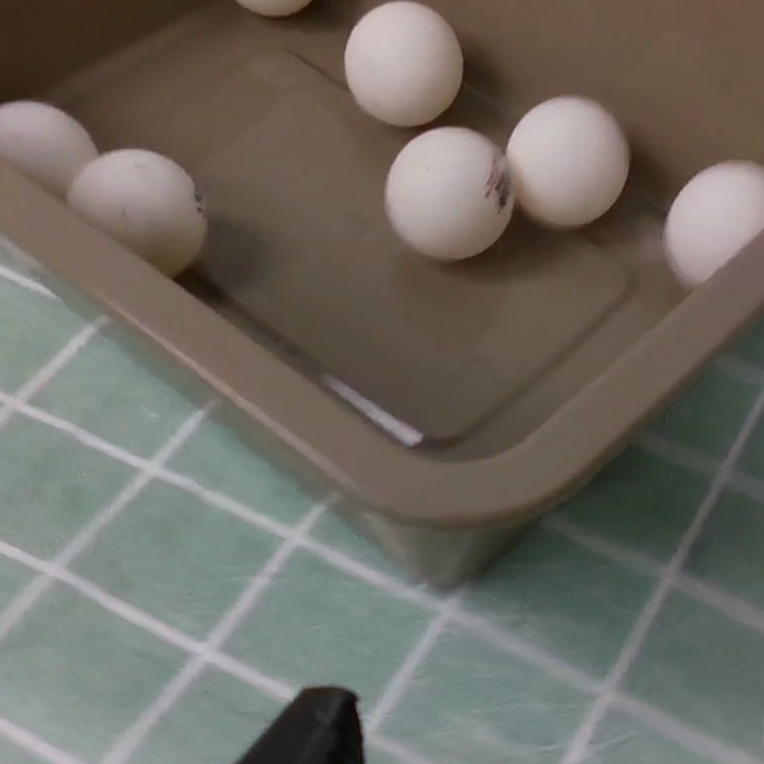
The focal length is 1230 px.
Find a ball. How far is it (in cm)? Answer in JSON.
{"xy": [449, 182], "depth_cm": 38.7}
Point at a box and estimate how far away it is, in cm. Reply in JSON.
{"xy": [442, 386], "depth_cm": 38.6}
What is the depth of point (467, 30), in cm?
46.6
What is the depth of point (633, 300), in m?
0.416
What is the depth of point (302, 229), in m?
0.424
